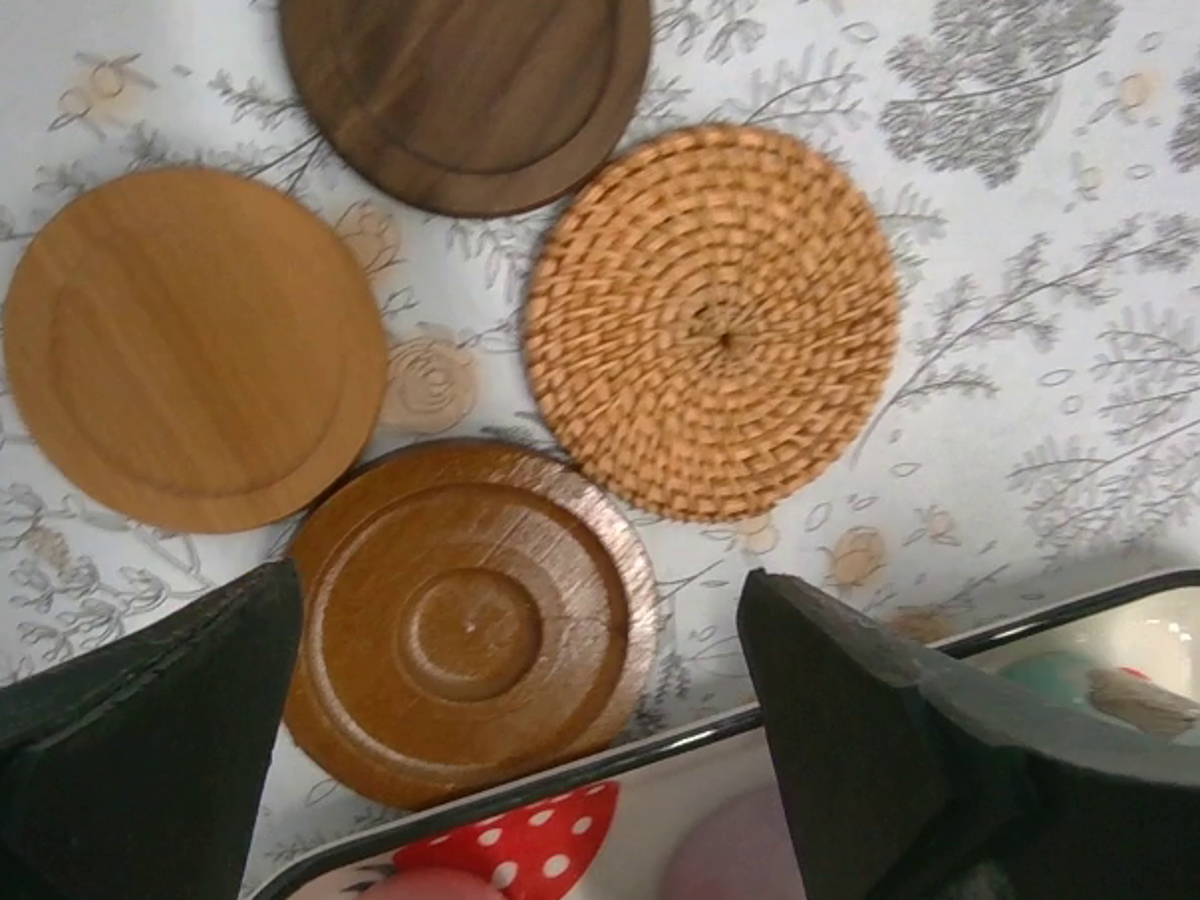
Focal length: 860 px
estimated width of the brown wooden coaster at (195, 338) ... 3.5 inches
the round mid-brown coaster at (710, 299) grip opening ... 4.2 inches
